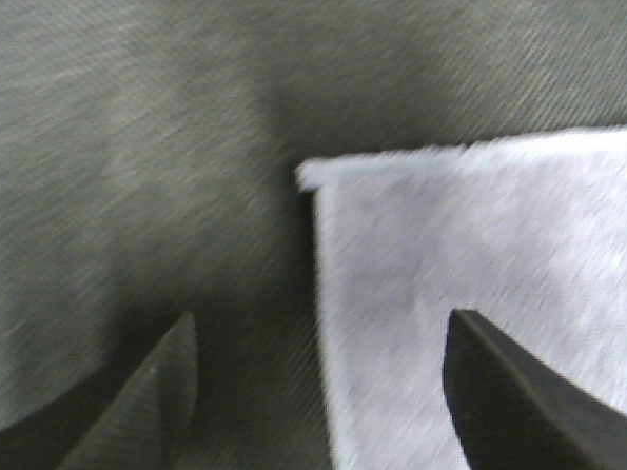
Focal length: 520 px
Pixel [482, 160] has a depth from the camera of 14.1 centimetres.
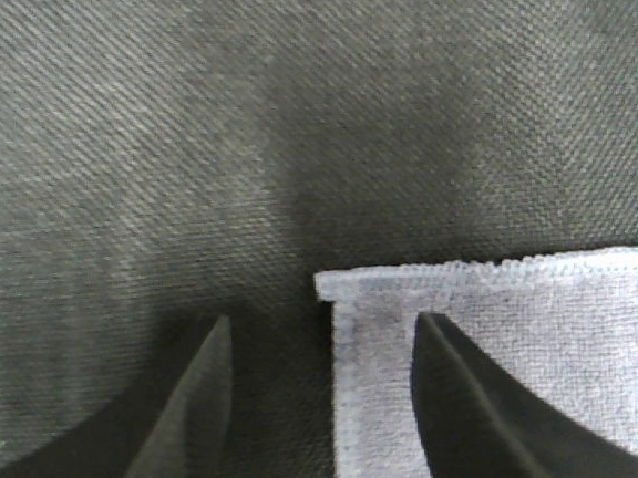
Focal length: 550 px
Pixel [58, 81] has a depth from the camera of 13.1 centimetres.
